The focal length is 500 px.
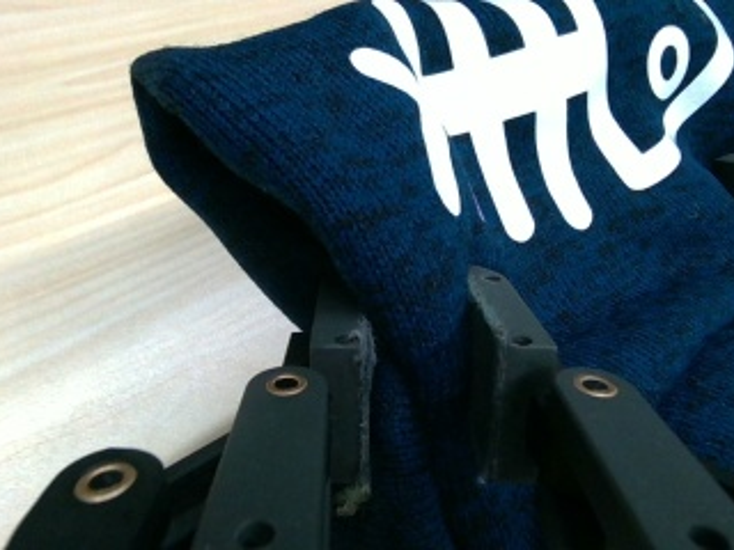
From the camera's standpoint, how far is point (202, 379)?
0.192 m

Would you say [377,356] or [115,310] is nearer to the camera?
[377,356]

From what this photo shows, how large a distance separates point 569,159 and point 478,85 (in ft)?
0.146

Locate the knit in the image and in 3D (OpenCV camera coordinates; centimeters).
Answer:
(420,344), at (0.9, 1.2, 8.7)

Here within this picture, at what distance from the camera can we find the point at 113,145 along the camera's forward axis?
239 mm

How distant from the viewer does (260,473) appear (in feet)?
0.180

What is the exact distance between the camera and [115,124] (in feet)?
0.811

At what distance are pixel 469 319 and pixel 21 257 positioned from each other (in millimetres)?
187

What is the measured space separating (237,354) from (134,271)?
5.6cm

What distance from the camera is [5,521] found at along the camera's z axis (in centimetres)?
14.9

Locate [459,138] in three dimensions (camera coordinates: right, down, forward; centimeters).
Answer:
(2.0, -2.9, 10.8)

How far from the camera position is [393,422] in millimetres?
87

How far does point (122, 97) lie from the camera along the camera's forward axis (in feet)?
0.849

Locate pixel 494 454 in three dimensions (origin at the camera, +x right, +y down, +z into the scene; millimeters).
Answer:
(20, 29, 80)

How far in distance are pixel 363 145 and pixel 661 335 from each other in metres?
0.104

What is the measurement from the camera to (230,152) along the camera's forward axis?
0.253ft

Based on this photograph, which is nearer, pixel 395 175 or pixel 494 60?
pixel 395 175

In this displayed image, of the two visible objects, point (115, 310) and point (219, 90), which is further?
point (115, 310)
